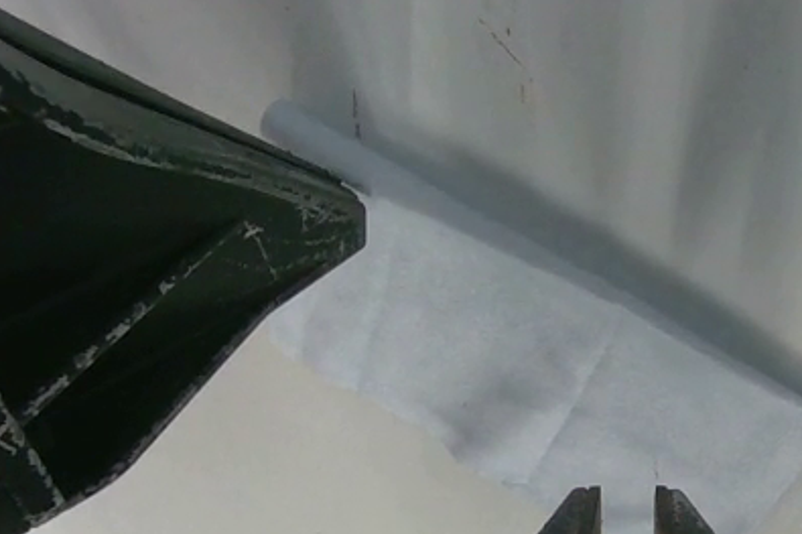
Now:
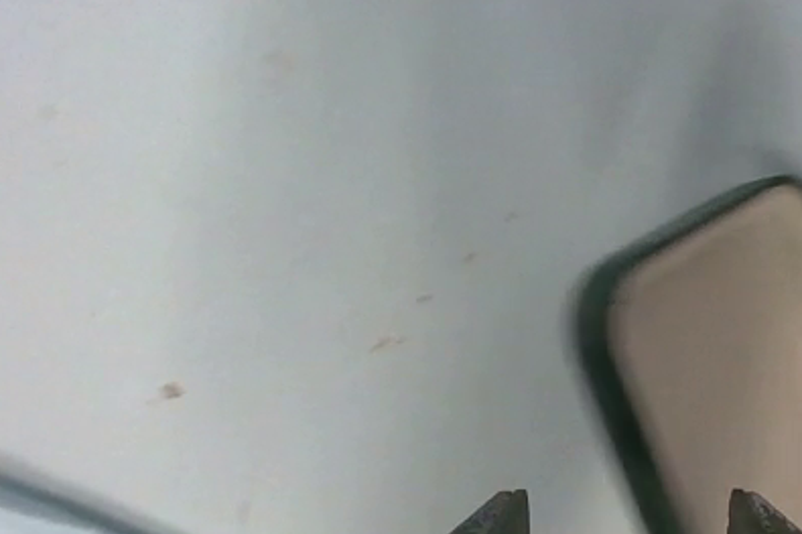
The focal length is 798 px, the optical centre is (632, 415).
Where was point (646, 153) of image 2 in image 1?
out of view
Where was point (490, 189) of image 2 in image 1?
out of view
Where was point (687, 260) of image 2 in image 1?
out of view
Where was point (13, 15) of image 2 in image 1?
out of view
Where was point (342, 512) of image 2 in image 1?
out of view
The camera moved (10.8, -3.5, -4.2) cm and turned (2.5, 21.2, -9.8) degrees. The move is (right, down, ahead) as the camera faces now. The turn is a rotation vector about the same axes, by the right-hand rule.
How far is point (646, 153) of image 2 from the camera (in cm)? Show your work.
Match in image 1: out of view, so can't triangulate
Estimated depth ≈ 18.1 cm
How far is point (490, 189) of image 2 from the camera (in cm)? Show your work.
Match in image 1: out of view, so can't triangulate
Estimated depth ≈ 18.5 cm
